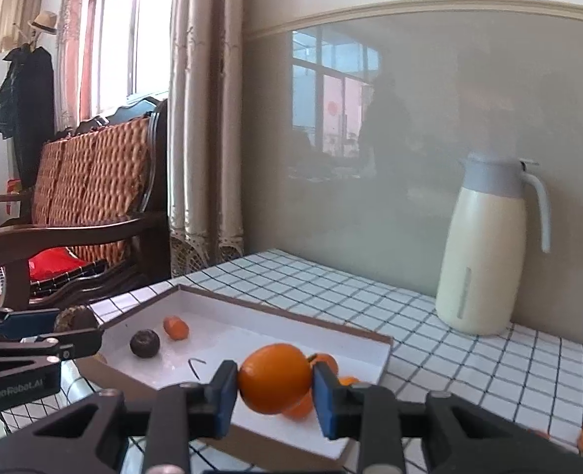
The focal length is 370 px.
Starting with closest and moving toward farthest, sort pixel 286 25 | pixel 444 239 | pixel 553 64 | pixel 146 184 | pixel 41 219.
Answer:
pixel 553 64 → pixel 444 239 → pixel 286 25 → pixel 146 184 → pixel 41 219

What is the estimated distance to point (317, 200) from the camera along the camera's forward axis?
2.656 feet

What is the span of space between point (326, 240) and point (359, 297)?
20.0 cm

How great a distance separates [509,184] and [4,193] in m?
3.263

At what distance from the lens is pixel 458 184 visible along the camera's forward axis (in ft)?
1.976

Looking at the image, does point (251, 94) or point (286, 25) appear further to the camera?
point (251, 94)

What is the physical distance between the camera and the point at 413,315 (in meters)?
0.575

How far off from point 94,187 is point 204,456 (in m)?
1.191

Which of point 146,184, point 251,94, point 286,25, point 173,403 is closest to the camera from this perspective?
point 173,403

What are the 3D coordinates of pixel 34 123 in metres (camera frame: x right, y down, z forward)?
(-1.595, -0.778, 1.855)

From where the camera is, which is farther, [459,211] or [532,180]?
[459,211]

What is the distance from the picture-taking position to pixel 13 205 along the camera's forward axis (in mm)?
2004

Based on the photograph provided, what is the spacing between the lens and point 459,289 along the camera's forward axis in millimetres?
512

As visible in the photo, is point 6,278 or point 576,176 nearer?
point 576,176

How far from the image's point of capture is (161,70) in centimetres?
132.0

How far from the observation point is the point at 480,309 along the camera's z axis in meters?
0.494

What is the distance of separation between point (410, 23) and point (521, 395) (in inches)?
25.54

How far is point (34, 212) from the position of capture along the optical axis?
6.082 ft

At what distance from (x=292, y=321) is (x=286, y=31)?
0.681 metres

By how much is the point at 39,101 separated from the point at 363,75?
215.2 cm

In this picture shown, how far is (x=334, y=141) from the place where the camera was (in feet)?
2.494

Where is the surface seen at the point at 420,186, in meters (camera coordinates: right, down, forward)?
(0.236, -0.096, 0.651)

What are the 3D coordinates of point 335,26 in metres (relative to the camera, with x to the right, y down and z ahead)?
(0.097, -0.459, 0.705)
